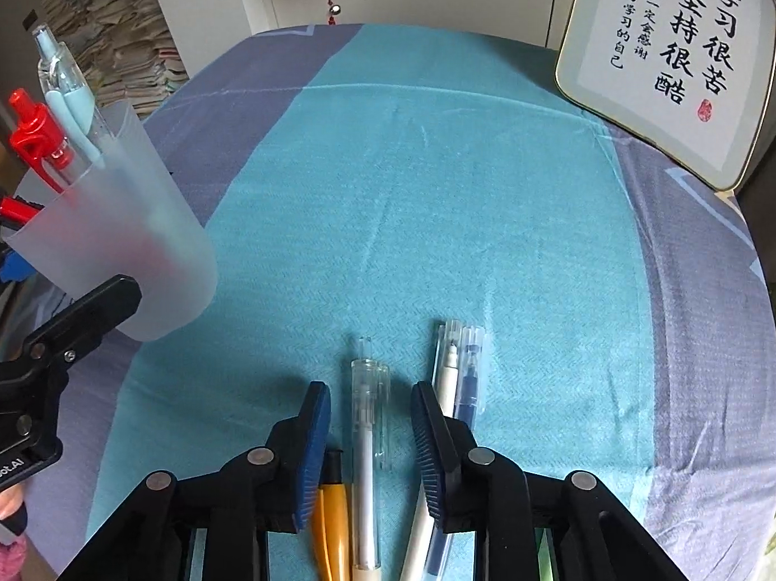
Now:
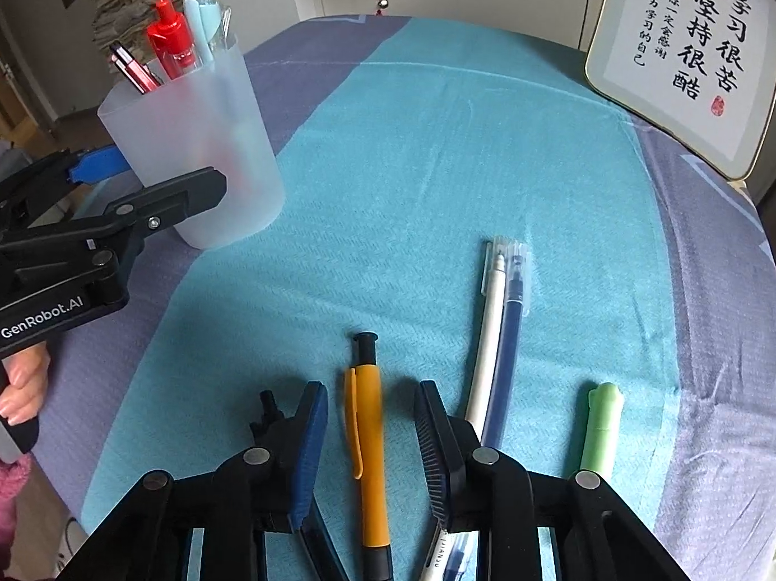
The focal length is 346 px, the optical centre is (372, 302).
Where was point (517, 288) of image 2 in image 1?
[471, 387]
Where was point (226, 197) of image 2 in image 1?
[146, 299]
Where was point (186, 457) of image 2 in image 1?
hidden
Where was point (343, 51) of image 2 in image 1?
[287, 73]
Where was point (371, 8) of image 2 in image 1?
[323, 15]
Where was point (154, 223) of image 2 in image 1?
[71, 356]
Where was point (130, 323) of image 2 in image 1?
[87, 419]
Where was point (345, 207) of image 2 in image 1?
[280, 287]
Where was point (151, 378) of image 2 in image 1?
[114, 478]
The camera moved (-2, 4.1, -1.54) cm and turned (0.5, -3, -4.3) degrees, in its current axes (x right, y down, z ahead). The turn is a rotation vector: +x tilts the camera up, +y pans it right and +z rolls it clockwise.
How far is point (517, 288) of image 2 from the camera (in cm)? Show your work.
Same point in image 1: (471, 387)
Lens distortion: too large to triangulate
Depth ≈ 13.6 cm
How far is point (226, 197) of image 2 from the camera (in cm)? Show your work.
Same point in image 1: (146, 299)
Lens distortion: too large to triangulate
Depth ≈ 14.7 cm
